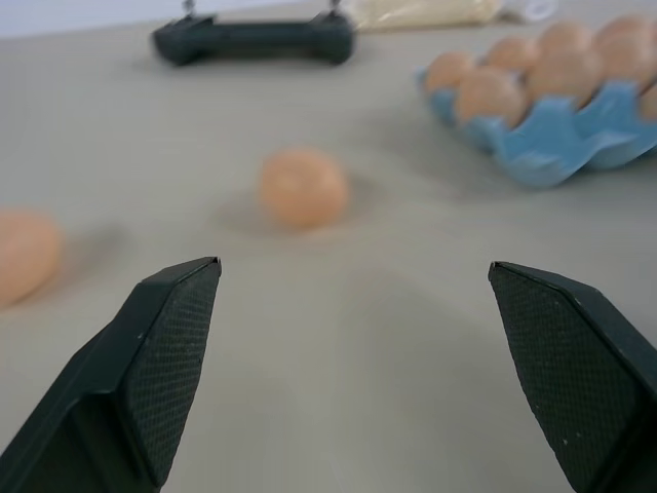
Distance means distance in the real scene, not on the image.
Operator: Distance, the spot at (86, 363) to the spot at (539, 403)? Reply in plain English.
Robot: Estimated: 8.1cm.
Operator: From the camera's point of view, which is nearer: the spot at (86, 363) or the spot at (651, 110)? Reply in plain English.
Robot: Should be the spot at (86, 363).
Operator: Estimate how far from the lens the spot at (535, 289) is. Reply in plain English.
Robot: 8.2cm.
Operator: Which of these is closer to the viewer: the spot at (539, 403) or the spot at (538, 98)? Reply in plain English.
Robot: That would be the spot at (539, 403).
